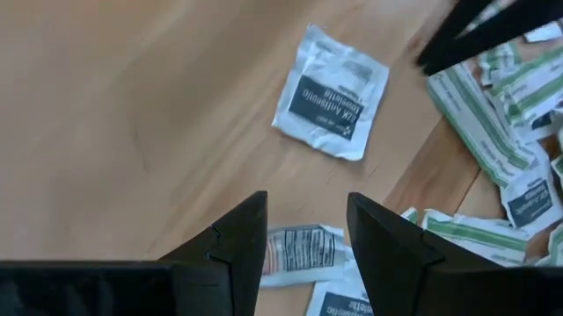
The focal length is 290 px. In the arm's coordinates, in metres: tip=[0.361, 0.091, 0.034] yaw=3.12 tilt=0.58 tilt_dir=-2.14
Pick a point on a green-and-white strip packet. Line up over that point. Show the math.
Green-and-white strip packet: at (505, 158)
Spot straight below the gripper: (286, 209)
Error right in the image ≈ 0.140 m
Error up in the image ≈ 0.029 m
Image right, in the arm's axes = (cos(yaw), sin(yaw)) = (cos(3.12), sin(3.12)) = (-1.000, 0.022)
Image up, in the arm's axes = (-sin(yaw), cos(yaw)) = (-0.022, -1.000)
Move = error right * image right + error up * image up = 0.140 * (-1.000, 0.022) + 0.029 * (-0.022, -1.000) = (-0.141, -0.026) m
Target = tip + move = (0.361, 0.091) + (-0.141, -0.026) = (0.220, 0.065) m
Length of the move = sqrt((-0.141)^2 + (-0.026)^2) = 0.143 m
Lined up to begin with (within 0.02 m)? 0.143 >= 0.02, so no
